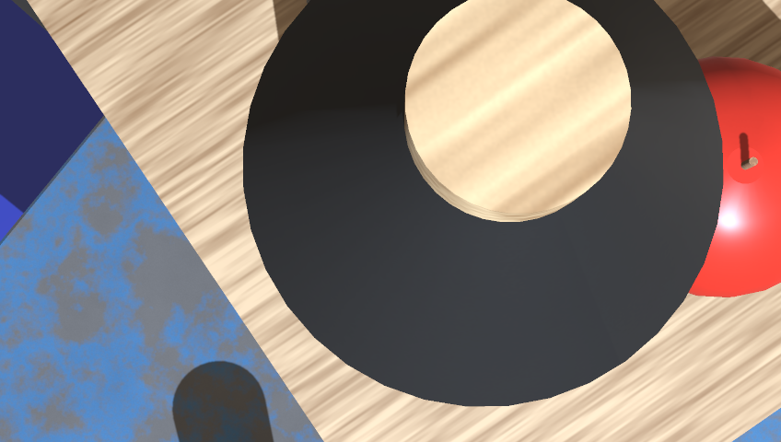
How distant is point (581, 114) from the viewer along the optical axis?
206mm

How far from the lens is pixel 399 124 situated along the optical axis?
0.229 meters

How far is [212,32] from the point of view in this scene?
20.53 inches

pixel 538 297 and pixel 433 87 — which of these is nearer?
pixel 433 87

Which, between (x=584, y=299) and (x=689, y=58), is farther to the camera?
(x=689, y=58)

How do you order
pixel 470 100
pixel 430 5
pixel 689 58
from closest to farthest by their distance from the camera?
pixel 470 100 < pixel 430 5 < pixel 689 58

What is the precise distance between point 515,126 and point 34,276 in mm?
781

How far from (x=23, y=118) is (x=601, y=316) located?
58.55 inches

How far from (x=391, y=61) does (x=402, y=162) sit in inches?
0.72

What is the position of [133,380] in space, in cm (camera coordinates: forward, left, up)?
(94.5, 15.6, -9.7)

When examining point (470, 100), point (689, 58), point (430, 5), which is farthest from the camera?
point (689, 58)

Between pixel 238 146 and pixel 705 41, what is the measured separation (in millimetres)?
160

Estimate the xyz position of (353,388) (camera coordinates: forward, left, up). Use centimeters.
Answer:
(51.3, 1.2, -5.5)

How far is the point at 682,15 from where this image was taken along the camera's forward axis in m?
0.522

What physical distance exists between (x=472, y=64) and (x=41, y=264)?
77.8 centimetres

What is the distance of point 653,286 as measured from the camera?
26.9 centimetres

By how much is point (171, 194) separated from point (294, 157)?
10.21 inches

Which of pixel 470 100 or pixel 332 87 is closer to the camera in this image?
pixel 470 100

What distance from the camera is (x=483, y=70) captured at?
0.206 metres

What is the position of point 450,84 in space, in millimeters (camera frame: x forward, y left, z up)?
(206, -8, 18)

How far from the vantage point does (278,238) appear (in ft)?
0.901

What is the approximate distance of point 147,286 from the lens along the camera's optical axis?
37.36 inches

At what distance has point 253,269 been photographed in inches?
20.30
